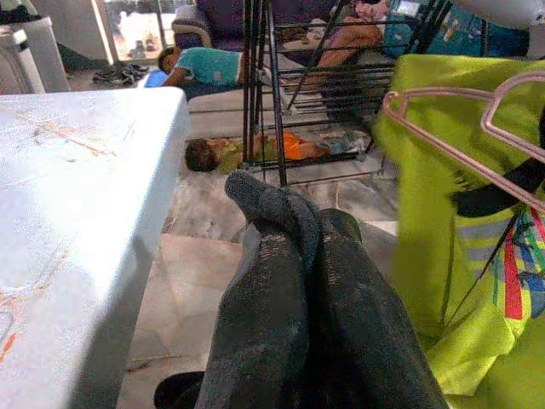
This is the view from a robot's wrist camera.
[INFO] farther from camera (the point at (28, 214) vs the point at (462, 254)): The point at (462, 254).
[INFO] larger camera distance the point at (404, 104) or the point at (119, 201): The point at (404, 104).
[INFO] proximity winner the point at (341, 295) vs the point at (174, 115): The point at (341, 295).
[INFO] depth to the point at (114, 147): 280 millimetres.
